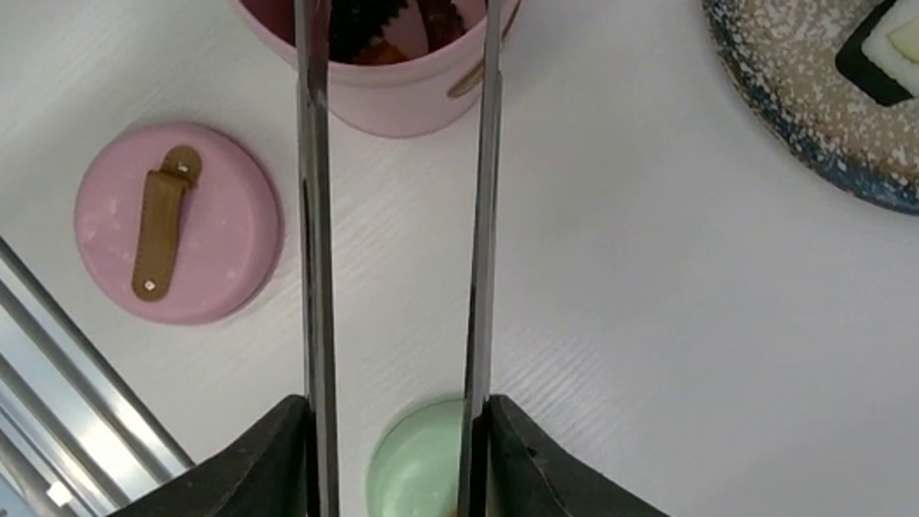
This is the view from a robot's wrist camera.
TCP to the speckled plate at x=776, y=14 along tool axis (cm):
25.2
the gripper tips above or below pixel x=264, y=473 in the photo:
above
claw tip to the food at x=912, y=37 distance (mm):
327
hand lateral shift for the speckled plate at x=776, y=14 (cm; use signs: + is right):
+18.6
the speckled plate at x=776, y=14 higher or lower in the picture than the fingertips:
higher
